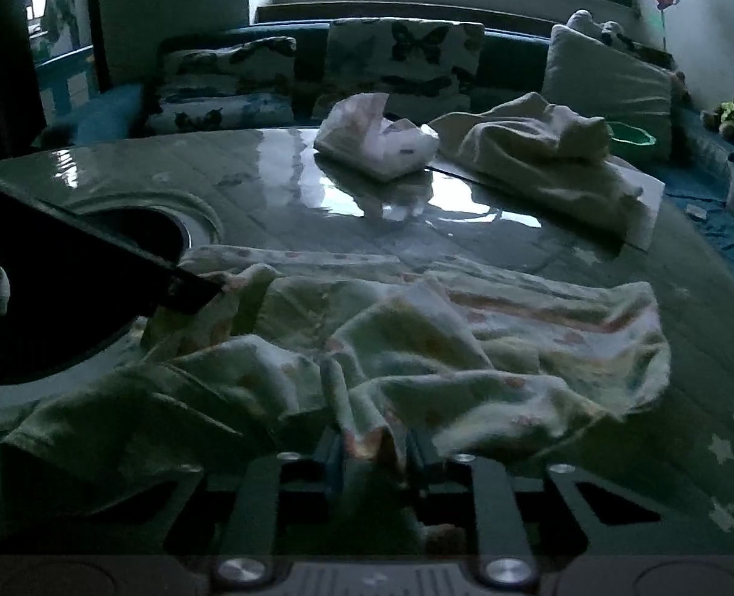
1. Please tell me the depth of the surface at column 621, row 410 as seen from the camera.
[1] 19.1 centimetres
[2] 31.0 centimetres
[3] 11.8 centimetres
[1]
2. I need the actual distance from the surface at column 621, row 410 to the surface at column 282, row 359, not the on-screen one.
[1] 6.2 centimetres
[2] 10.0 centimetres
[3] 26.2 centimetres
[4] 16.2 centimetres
[4]
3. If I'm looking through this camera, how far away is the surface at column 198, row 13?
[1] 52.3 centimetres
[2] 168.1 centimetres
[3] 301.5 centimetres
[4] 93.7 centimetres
[2]
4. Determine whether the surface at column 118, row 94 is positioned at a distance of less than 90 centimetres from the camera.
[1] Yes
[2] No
[2]
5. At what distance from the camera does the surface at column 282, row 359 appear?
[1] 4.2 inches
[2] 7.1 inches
[2]
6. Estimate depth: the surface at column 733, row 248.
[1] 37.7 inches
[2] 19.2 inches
[1]
